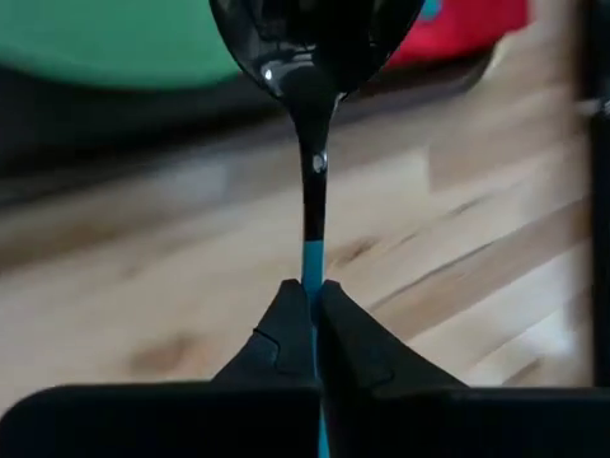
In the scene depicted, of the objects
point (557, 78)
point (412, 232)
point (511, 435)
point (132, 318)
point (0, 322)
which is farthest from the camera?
point (557, 78)

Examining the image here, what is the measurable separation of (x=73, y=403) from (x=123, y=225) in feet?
0.56

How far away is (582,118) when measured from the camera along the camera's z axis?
38.5 cm

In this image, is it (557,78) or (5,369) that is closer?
(5,369)

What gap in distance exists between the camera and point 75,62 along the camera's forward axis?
0.14 meters

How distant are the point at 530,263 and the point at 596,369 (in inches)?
7.75

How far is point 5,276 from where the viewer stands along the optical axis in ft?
0.55

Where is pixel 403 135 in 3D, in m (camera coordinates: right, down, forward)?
(0.064, -0.061, 0.275)

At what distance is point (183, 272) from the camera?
210 millimetres

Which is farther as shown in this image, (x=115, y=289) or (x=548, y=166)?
(x=548, y=166)

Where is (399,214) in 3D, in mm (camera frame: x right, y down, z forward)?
(64, -10, 283)

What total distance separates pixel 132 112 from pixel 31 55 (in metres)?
0.05

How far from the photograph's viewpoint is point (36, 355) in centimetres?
17.9

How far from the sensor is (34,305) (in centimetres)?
17.6

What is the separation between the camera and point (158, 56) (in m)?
0.16

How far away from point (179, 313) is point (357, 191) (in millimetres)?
129

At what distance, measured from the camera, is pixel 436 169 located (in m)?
0.30

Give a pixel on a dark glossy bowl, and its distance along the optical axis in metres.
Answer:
[314,38], 0.091 metres
